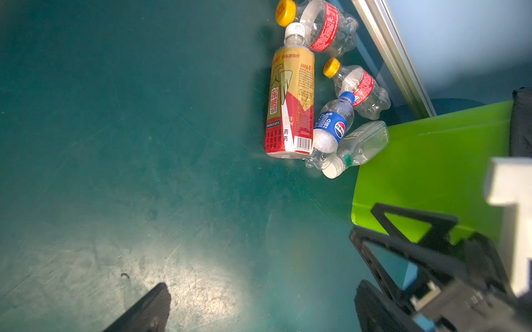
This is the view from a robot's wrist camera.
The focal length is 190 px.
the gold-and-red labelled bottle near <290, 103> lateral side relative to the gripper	Right
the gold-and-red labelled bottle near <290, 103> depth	25.4 centimeters
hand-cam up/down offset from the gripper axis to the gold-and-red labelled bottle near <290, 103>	Up 5.6 centimeters
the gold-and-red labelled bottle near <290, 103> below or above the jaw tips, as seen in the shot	Above
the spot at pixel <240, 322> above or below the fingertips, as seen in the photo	Below
